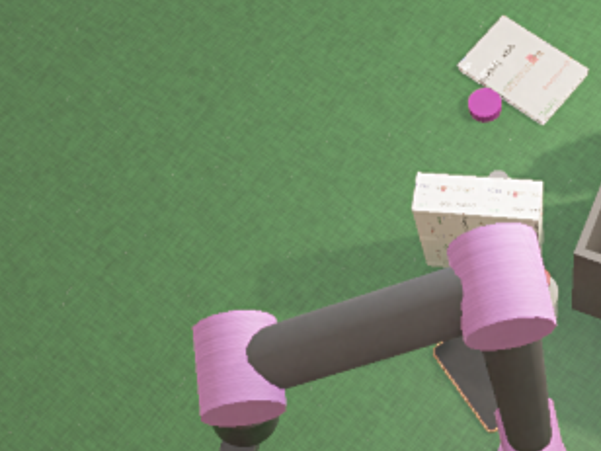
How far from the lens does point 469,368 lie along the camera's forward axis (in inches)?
64.55

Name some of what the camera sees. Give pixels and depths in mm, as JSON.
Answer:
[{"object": "book", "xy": [523, 69], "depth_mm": 1814}, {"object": "cap", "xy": [484, 104], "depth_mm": 1793}, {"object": "box", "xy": [471, 207], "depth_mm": 1520}]

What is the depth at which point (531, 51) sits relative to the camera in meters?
1.824

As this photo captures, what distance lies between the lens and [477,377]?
163.1cm

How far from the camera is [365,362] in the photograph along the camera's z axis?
37.39 inches

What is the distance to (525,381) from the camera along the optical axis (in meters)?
1.078

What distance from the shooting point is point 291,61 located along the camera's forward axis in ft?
6.311

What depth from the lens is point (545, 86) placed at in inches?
70.60

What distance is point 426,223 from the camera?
5.160 ft
